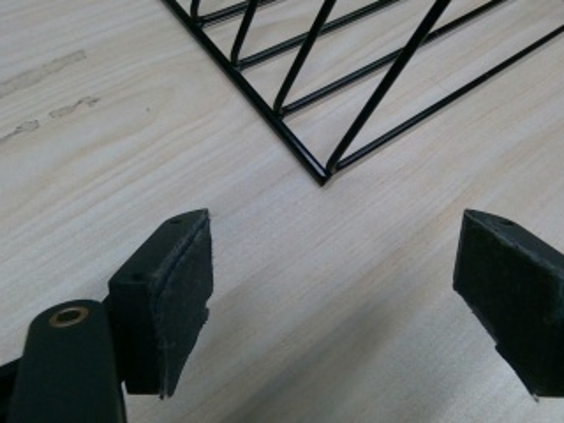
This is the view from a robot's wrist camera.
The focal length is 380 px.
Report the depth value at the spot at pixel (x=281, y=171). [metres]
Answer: 0.147 m.
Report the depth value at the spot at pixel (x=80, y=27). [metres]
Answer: 0.174 m.
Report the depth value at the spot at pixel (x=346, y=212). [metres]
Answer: 0.141 m.
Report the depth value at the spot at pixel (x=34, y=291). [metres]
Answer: 0.122 m.
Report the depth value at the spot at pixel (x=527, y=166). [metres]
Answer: 0.154 m.
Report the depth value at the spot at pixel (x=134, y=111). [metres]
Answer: 0.155 m.
